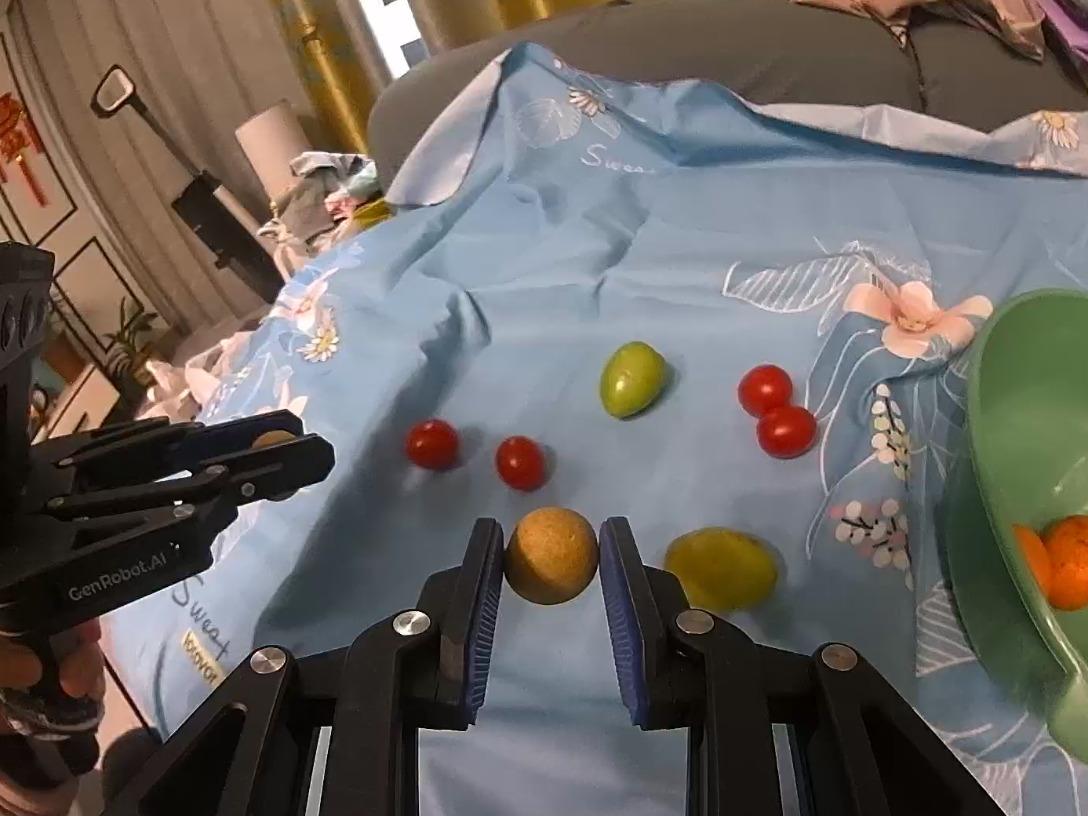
(1) Toward the yellow-green fruit at x=725, y=572, does the green fruit at x=634, y=377 need to move up or down in the image?
Solution: down
(2) Is the width of the green fruit at x=634, y=377 under 8 centimetres? True or false?
Solution: True.
(3) When the green fruit at x=634, y=377 is the comparison point, does the yellow-green fruit at x=725, y=572 sit closer to the camera or farther from it?
Solution: closer
